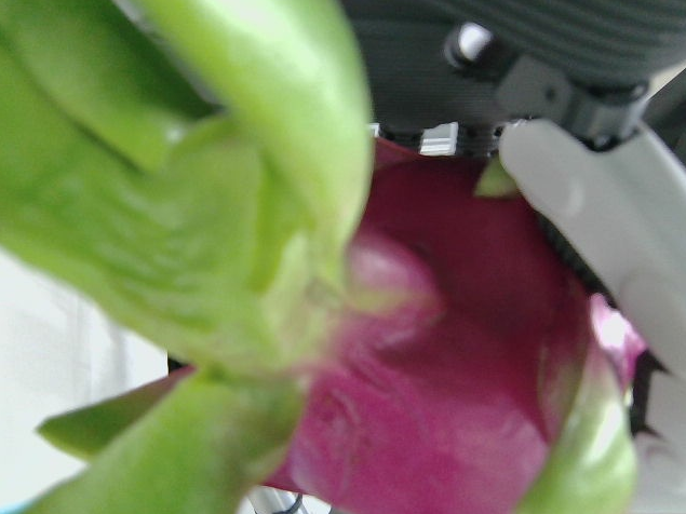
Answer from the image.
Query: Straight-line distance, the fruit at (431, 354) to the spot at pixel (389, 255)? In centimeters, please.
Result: 2.1 centimetres
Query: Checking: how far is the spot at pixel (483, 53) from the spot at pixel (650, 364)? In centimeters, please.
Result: 6.8 centimetres
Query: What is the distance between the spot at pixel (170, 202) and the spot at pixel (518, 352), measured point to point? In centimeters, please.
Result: 7.1 centimetres
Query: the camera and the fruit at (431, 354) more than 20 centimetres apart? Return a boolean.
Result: False
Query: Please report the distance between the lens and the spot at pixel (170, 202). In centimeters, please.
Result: 8.1 centimetres
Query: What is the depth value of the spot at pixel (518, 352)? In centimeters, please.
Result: 9.9 centimetres
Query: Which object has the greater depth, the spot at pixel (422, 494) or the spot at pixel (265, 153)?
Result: The spot at pixel (422, 494)
